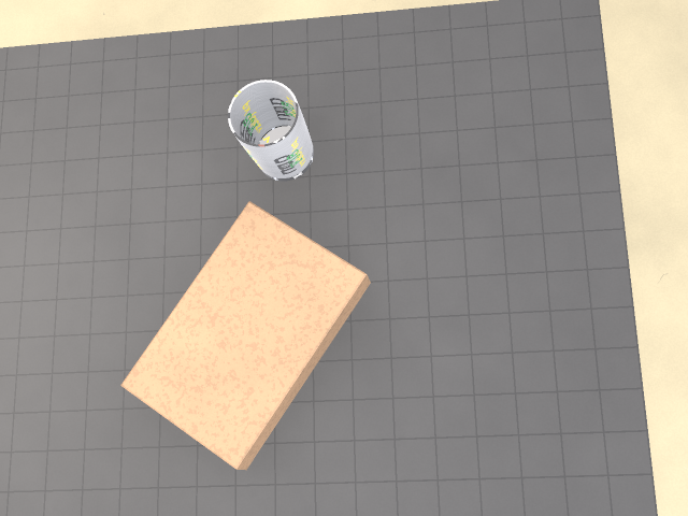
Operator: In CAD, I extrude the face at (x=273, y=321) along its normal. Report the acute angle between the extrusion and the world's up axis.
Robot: 0 degrees
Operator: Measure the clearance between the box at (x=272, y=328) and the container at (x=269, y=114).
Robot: 0.017m
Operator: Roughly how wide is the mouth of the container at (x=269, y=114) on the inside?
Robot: 0.030m
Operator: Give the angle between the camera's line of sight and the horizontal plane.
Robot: 74 degrees
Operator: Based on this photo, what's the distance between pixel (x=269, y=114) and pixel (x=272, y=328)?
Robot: 0.104m
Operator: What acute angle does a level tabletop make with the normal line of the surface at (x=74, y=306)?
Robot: 90 degrees
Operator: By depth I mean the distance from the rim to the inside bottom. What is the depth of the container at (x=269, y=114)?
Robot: 0.046m
